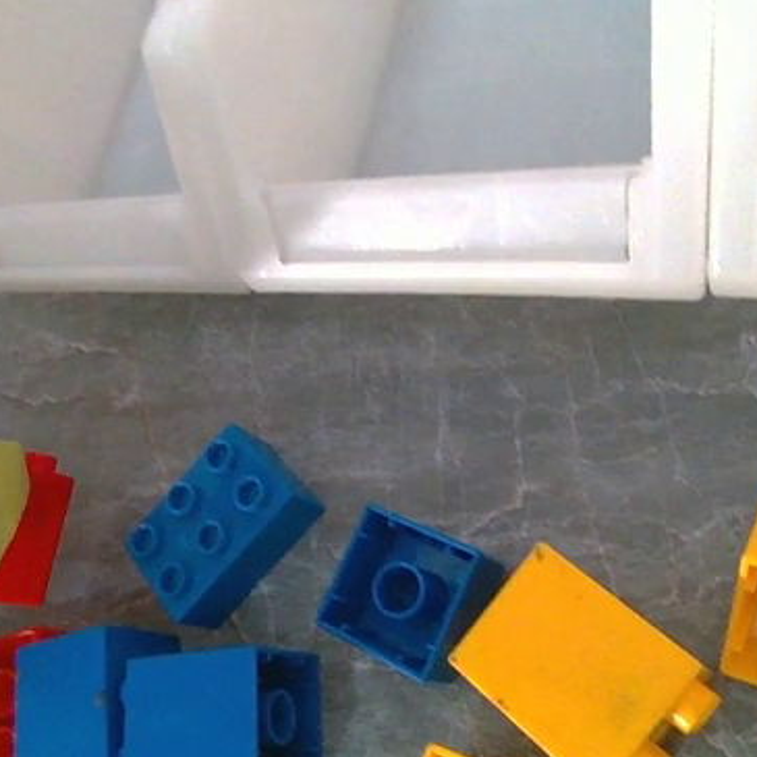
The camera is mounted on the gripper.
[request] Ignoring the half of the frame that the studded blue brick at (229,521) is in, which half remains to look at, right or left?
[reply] right
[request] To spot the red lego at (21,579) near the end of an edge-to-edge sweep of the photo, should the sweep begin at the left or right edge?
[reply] right
